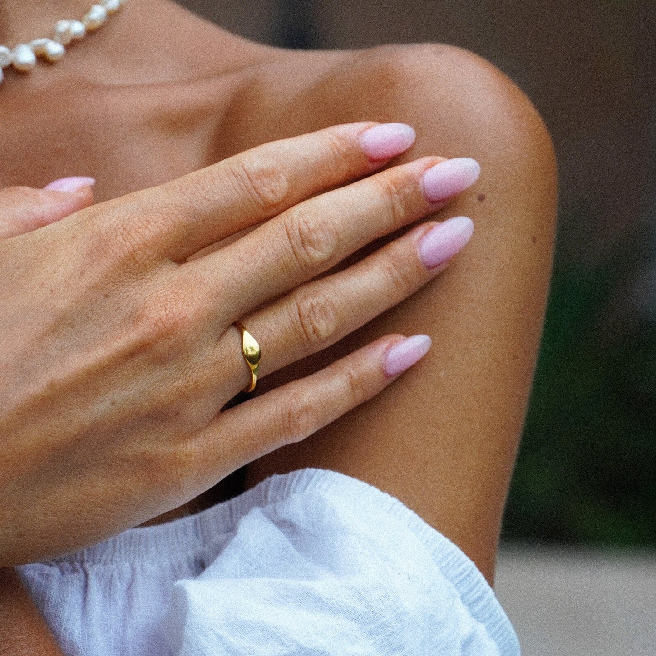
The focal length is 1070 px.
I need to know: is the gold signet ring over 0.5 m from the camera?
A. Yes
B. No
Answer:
B
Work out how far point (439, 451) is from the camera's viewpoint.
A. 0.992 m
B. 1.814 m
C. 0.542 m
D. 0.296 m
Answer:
D
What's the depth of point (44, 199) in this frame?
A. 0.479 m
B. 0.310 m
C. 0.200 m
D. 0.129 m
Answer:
B
